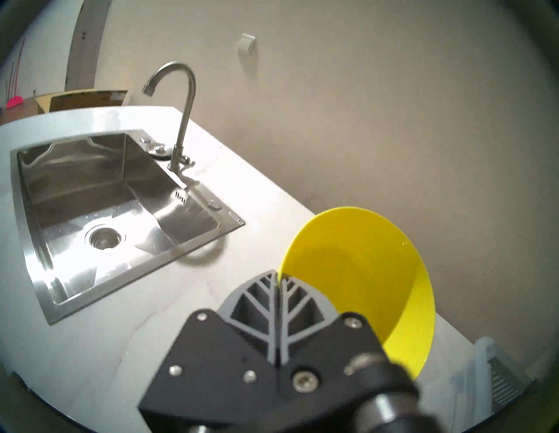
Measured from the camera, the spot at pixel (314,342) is 6.5 cm away.
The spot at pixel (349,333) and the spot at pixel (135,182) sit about 81.0 cm from each other.
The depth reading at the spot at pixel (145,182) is 63.7 cm.
